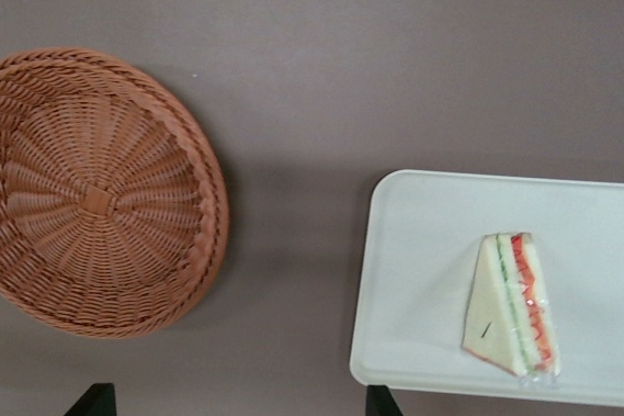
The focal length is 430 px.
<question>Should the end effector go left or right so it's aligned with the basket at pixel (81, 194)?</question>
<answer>Left.</answer>
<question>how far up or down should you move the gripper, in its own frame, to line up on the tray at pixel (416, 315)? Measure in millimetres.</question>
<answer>73 mm down.</answer>
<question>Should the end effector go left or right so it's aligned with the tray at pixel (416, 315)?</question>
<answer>Right.</answer>
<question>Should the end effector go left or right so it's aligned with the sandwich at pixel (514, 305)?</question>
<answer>Right.</answer>
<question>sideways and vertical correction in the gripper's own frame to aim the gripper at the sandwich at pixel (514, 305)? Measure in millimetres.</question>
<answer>247 mm right and 40 mm down.</answer>
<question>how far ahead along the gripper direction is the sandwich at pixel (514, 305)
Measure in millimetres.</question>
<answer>Approx. 245 mm.</answer>
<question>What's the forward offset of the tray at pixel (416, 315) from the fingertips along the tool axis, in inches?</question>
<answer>Approx. 12.6 in.</answer>
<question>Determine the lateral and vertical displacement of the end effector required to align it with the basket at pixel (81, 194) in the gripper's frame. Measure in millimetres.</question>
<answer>195 mm left and 66 mm up.</answer>
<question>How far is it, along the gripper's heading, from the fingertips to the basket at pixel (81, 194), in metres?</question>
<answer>Approx. 0.309 m.</answer>
